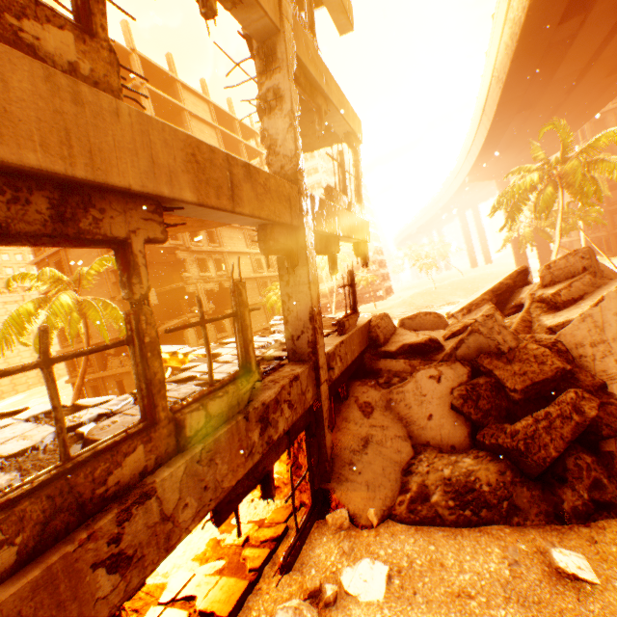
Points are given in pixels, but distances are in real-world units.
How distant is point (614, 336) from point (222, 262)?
31.8 meters

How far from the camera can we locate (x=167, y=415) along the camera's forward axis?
277 centimetres

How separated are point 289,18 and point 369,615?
28.1 ft

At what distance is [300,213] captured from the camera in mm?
5137

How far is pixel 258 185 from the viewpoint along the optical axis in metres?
4.08

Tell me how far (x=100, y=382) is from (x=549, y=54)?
1776 inches

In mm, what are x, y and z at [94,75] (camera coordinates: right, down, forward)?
(-1610, -1756, 2326)

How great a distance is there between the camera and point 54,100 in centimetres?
196

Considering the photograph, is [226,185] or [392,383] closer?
[226,185]

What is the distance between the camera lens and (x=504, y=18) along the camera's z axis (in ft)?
57.8

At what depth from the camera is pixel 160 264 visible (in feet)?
105

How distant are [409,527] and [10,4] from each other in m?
6.93

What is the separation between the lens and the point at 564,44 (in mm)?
20000

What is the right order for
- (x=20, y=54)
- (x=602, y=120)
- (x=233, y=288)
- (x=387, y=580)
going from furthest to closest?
(x=602, y=120) → (x=387, y=580) → (x=233, y=288) → (x=20, y=54)

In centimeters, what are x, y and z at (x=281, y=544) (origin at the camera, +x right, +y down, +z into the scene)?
(-44, 391, 512)

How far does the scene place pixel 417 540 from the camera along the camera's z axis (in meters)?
4.60

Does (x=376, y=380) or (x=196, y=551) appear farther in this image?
(x=376, y=380)

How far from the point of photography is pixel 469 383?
19.7ft

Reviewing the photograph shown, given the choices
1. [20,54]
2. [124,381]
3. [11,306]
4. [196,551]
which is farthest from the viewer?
[11,306]

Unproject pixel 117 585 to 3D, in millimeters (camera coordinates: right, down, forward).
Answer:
(-1353, 1960, 2182)

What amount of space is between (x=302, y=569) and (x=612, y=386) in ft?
18.9

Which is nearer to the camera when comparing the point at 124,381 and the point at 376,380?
the point at 376,380

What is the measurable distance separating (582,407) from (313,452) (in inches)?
166
